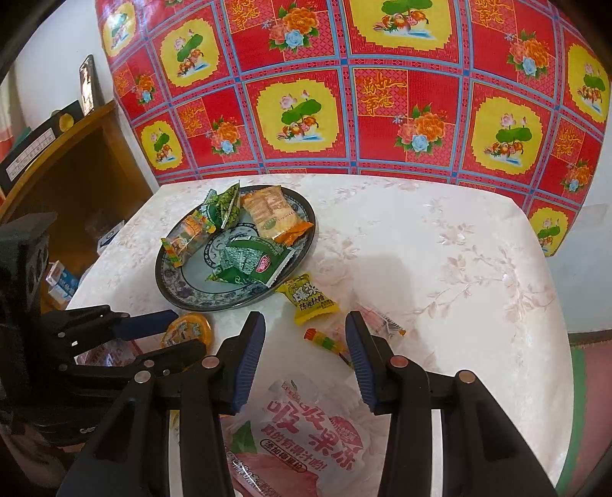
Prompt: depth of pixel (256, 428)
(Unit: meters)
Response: Depth: 0.089 m.

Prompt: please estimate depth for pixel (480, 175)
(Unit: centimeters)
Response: Around 25.1 cm.

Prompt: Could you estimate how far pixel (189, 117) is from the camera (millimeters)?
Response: Around 310 mm.

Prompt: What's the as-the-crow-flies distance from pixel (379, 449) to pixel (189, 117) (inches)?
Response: They're about 18.7 in apart.

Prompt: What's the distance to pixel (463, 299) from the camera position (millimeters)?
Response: Around 154 mm.

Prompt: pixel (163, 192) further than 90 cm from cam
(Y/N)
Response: N

